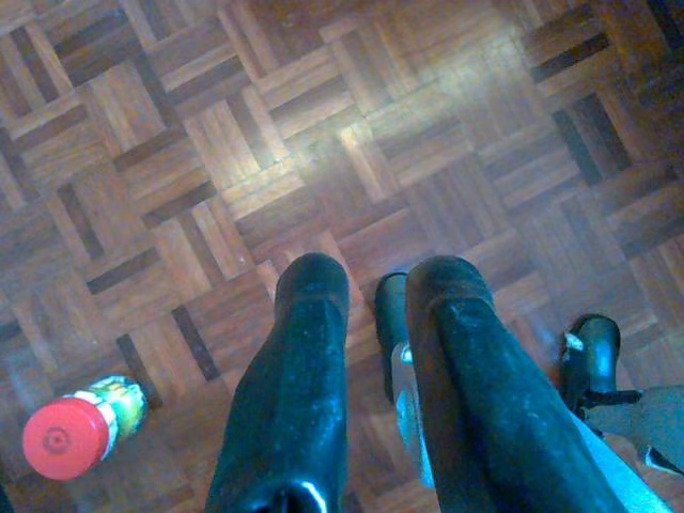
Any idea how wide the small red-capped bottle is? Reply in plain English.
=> The real width of the small red-capped bottle is roughly 9.6 centimeters.
